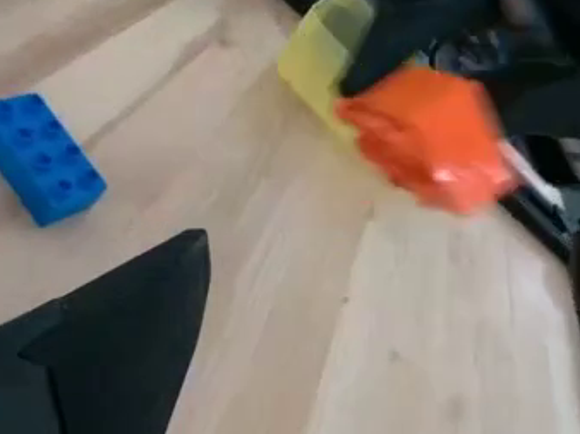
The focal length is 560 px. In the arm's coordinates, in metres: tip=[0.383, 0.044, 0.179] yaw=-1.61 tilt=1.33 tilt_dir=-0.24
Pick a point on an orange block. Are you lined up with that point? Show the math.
Orange block: pixel (433, 139)
Where the gripper would land if lowered vertically: below the image
Error right in the image: about 0.013 m
Error up in the image: about 0.042 m
Image right, in the arm's axes = (cos(yaw), sin(yaw)) = (cos(-1.61), sin(-1.61)) = (-0.039, -0.999)
Image up, in the arm's axes = (-sin(yaw), cos(yaw)) = (0.999, -0.039)
Move = error right * image right + error up * image up = 0.013 * (-0.039, -0.999) + 0.042 * (0.999, -0.039) = (0.041, -0.015) m
Target = tip + move = (0.383, 0.044) + (0.041, -0.015) = (0.424, 0.029) m
Distance to move = sqrt(0.041^2 + (-0.015)^2) = 0.044 m
Lined up (within 0.02 m)? 0.044 >= 0.02, so no
